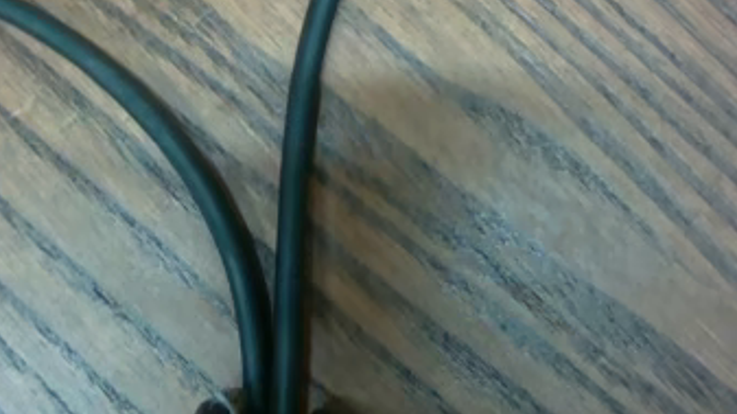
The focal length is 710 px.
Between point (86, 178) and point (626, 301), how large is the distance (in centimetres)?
7.9

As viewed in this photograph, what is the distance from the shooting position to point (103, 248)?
0.329ft

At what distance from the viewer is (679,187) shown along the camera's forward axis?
4.13 inches

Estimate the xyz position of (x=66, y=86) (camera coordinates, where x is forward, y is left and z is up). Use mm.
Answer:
(101, 45, 18)

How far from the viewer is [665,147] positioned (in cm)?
10.5

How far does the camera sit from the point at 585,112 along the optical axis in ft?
0.344

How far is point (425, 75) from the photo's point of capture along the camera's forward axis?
104 mm

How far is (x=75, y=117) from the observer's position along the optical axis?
10.1 centimetres

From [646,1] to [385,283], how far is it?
5.6 cm

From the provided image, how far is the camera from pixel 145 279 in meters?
0.100

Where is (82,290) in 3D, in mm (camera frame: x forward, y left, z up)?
(100, 42, -12)

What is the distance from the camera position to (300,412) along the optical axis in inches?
3.90

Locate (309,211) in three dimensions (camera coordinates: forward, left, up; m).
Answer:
(0.102, 0.009, -0.001)

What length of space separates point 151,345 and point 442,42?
0.199 ft

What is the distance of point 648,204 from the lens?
0.105 m

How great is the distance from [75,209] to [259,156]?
28mm

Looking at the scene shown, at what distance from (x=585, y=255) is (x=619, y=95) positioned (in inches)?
0.92
